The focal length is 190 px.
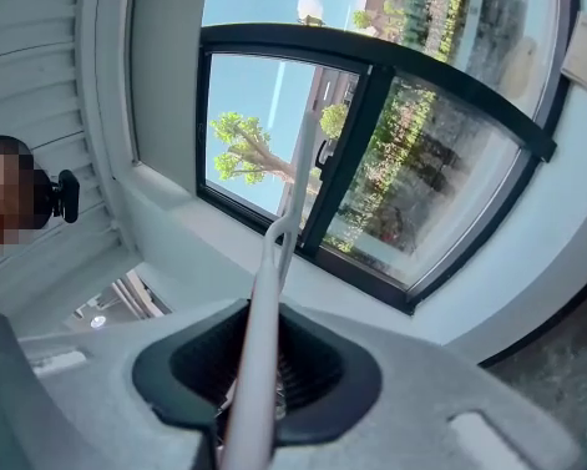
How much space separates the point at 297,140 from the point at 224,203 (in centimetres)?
55.1

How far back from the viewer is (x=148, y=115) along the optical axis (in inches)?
32.26

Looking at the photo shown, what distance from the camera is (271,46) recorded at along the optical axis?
1.558 feet

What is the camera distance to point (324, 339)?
7.5 centimetres

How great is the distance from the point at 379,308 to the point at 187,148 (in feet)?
4.054

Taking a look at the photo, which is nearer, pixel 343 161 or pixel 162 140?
pixel 343 161

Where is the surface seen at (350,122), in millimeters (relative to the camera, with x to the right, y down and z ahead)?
(201, -364, 561)

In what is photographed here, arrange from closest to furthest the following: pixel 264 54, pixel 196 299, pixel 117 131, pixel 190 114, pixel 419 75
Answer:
pixel 419 75
pixel 264 54
pixel 190 114
pixel 117 131
pixel 196 299

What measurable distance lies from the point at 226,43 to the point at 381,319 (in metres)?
1.349

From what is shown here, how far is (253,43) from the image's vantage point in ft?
1.565

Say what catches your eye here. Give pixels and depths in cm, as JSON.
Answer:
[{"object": "pale shaft", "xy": [259, 363], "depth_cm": 7.6}]

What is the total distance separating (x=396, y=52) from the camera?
0.361 m

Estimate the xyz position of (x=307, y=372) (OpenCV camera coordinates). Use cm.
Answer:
(0.8, 6.5, 8.2)

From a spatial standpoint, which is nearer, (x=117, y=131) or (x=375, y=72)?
(x=375, y=72)

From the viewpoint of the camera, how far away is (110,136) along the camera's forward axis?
852 millimetres

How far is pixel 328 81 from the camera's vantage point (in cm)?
54.5

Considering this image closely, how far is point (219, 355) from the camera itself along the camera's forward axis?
8.1 cm

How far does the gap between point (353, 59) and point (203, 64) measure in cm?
65.9
